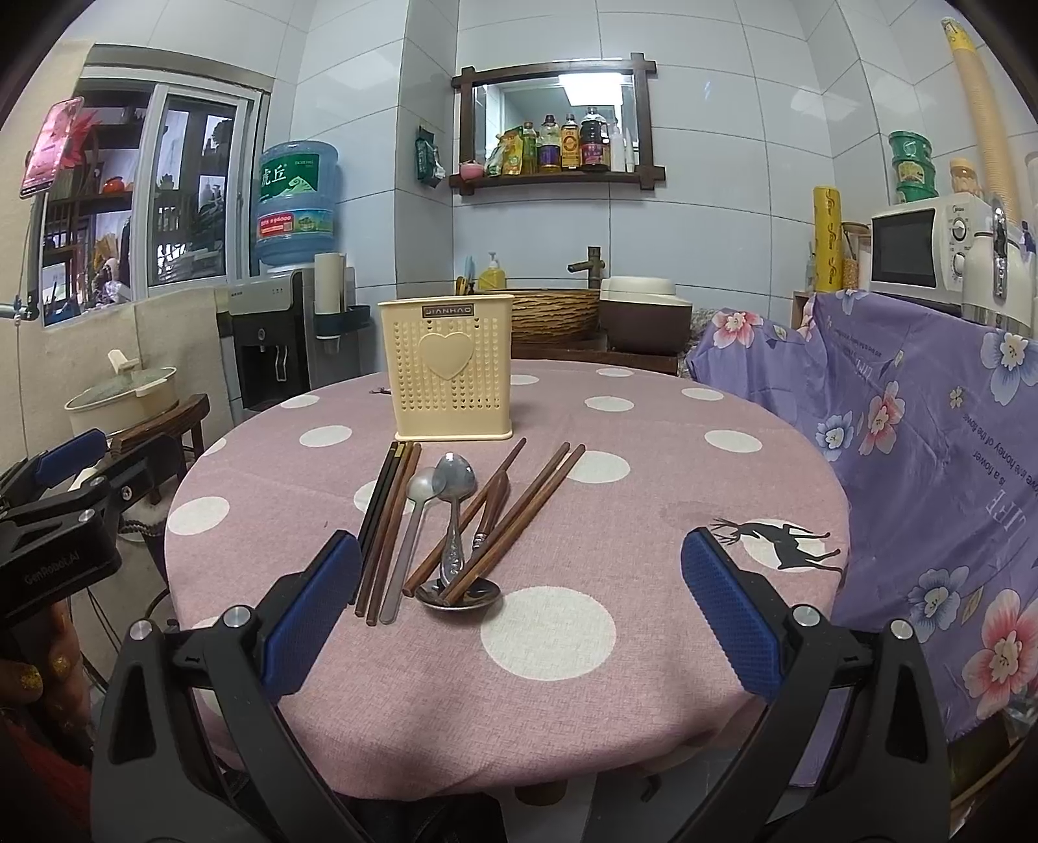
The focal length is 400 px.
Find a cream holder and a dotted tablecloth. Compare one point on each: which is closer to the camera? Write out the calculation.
Cream holder: pixel (446, 366), depth ≈ 41.6 cm
Dotted tablecloth: pixel (649, 519), depth ≈ 29.1 cm
Comparison: 29.1 < 41.6
Closer: dotted tablecloth
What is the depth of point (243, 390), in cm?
106.0
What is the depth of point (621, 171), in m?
1.122
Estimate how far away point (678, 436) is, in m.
0.447
